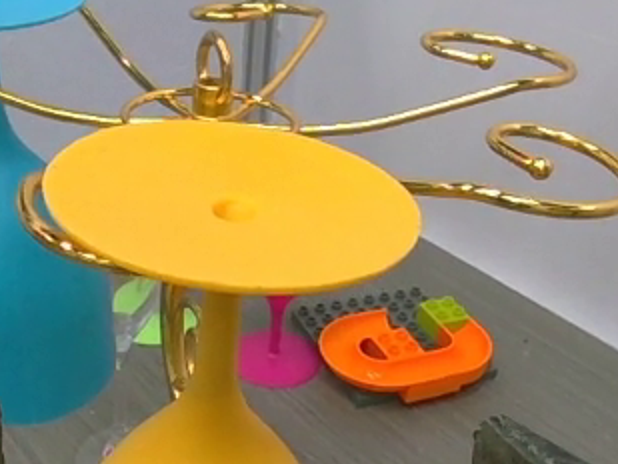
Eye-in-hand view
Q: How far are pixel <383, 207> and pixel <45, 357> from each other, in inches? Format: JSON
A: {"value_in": 8.5}
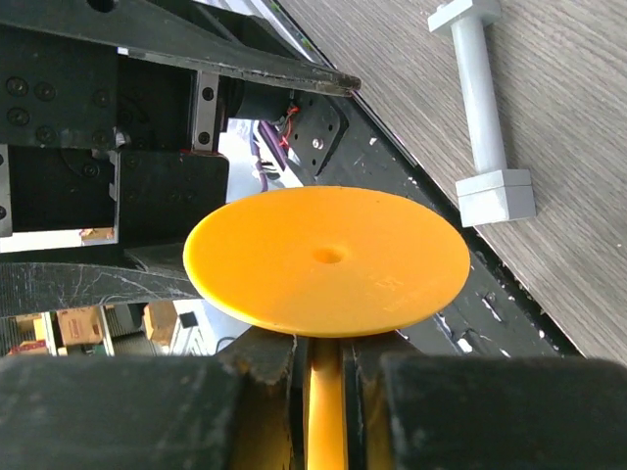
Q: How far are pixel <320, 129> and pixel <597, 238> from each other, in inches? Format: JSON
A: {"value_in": 10.0}
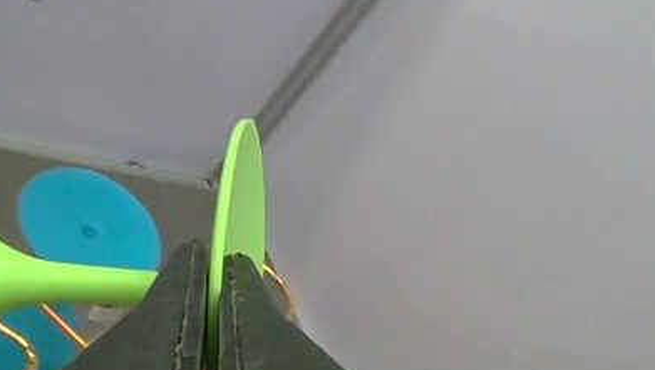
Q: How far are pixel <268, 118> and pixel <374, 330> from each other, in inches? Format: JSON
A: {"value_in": 14.4}
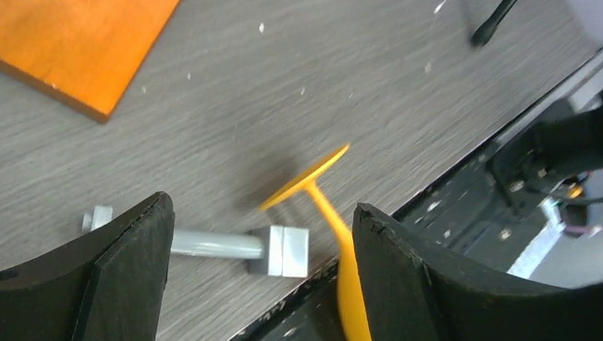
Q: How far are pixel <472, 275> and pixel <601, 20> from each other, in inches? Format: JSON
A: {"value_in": 29.4}
